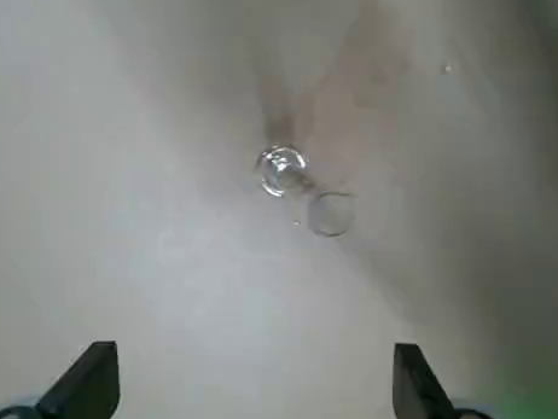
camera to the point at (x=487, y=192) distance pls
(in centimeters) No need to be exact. 58 centimeters
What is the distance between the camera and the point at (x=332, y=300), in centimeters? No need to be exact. 58 centimeters
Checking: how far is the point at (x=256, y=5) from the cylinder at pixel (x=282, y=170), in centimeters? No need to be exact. 18 centimeters
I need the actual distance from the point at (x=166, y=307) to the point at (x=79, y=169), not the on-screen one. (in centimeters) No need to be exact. 18 centimeters
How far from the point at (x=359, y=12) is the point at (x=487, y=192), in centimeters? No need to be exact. 27 centimeters
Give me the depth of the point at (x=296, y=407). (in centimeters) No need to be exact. 60 centimeters
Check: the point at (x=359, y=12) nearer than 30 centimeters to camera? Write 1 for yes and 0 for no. 0
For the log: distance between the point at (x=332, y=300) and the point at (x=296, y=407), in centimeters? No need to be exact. 15 centimeters
